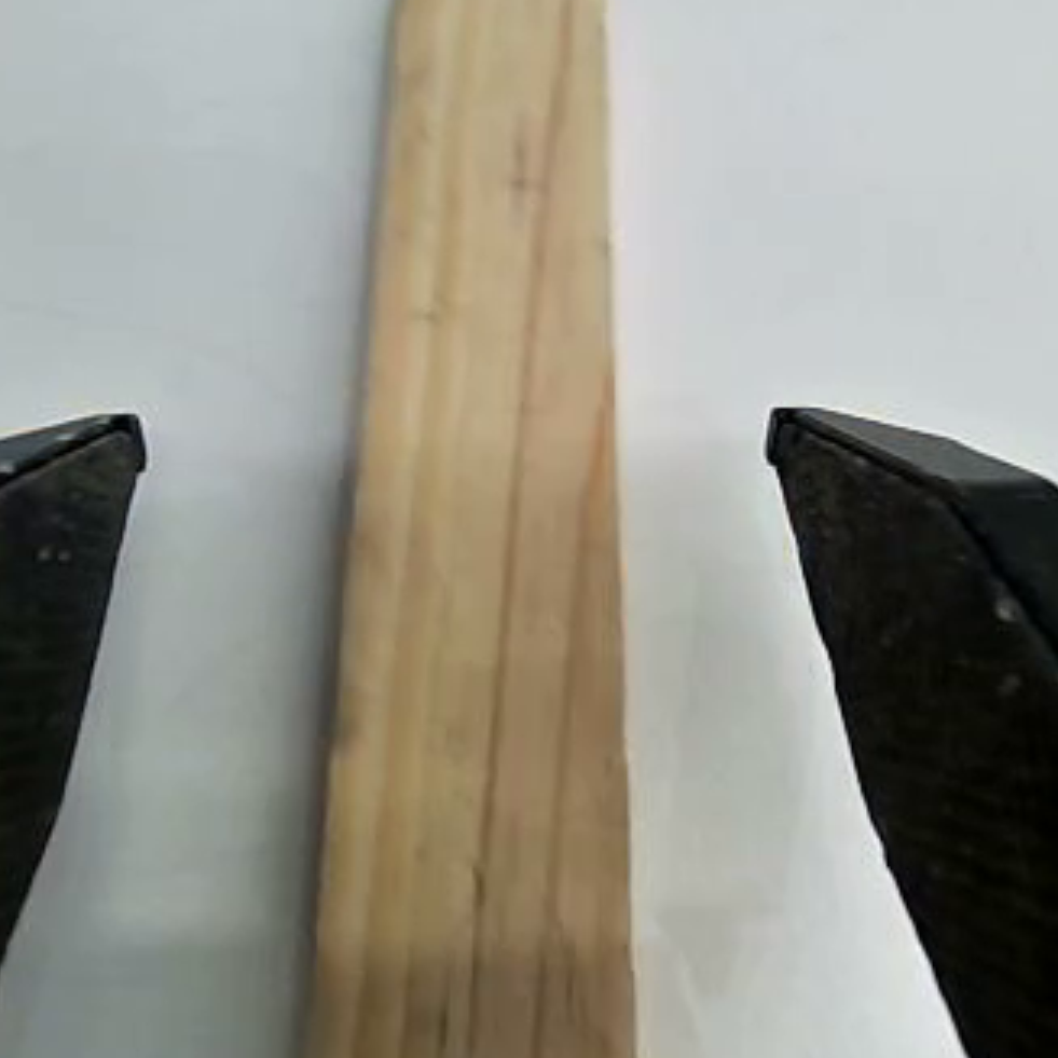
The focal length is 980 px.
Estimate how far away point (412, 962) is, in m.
0.088
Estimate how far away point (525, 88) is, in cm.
12.3
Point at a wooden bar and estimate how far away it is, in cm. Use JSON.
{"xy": [473, 991], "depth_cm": 8.8}
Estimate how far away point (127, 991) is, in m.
0.097
